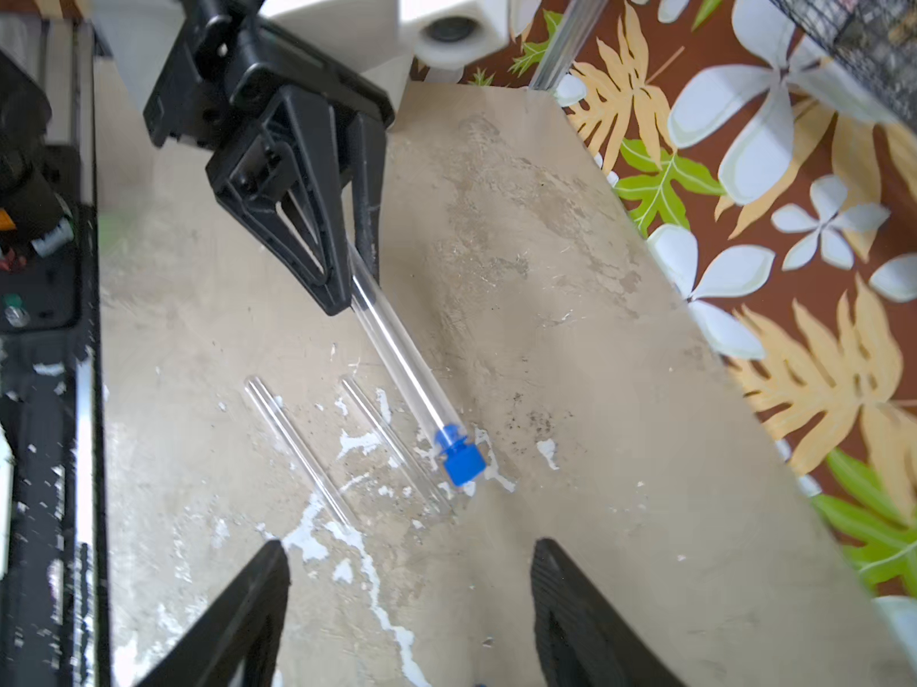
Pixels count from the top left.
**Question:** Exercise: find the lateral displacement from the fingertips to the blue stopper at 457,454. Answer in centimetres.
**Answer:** The left/right gap between the gripper fingers and the blue stopper at 457,454 measures 1.7cm right.

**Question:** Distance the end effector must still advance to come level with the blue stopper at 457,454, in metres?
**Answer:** The blue stopper at 457,454 lies ahead of the gripper tips, along the gripper axis, by 0.048m.

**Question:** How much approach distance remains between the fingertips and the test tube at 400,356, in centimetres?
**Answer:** In the pointing direction, the distance still to close between the jaws and the test tube at 400,356 is 7.2cm.

